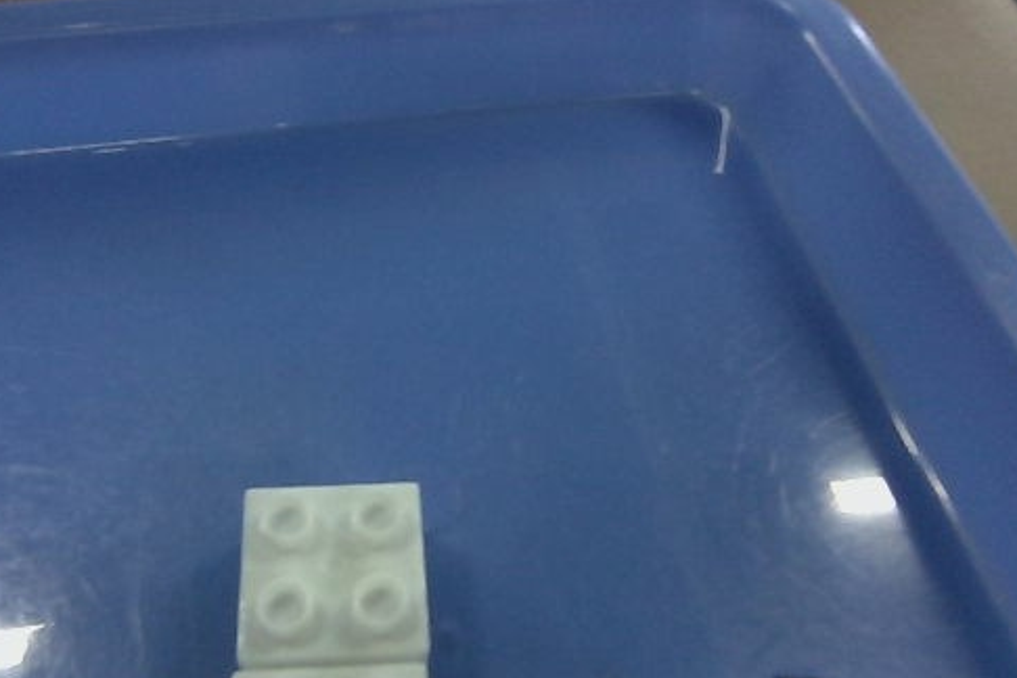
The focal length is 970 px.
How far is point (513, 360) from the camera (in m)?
0.22
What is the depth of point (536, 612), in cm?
18.8
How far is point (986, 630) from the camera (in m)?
0.19
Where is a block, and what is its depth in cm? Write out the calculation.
Position in the image: (333, 553)
Endpoints: (240, 578), (422, 572)
Size in the image = √((422 − 240)² + (578 − 572)²) = 182 px
Actual size ≈ 3.2 cm
Depth = focal length × actual size / size in the image = 970 × 3.2 / 182 = 17.1 cm
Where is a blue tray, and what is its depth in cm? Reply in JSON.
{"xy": [603, 250], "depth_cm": 24.2}
